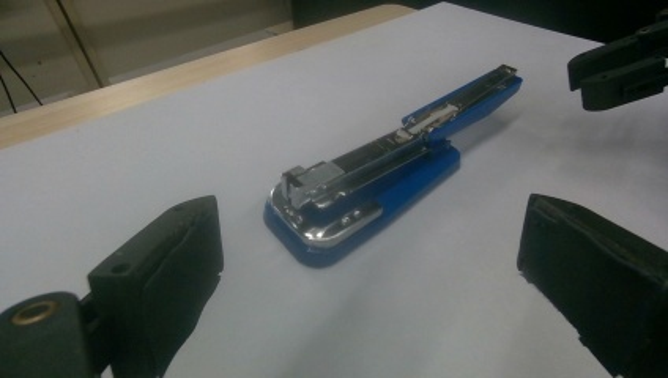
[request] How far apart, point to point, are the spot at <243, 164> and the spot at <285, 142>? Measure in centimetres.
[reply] 3.8 cm
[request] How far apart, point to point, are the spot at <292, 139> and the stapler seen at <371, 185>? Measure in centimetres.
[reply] 9.1 cm
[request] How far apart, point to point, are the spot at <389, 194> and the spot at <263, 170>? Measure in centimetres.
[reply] 8.8 cm
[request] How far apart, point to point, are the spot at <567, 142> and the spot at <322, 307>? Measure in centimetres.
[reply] 23.0 cm
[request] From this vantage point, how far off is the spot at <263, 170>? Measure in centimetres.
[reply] 23.3 cm
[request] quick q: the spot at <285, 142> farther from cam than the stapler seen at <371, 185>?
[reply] yes
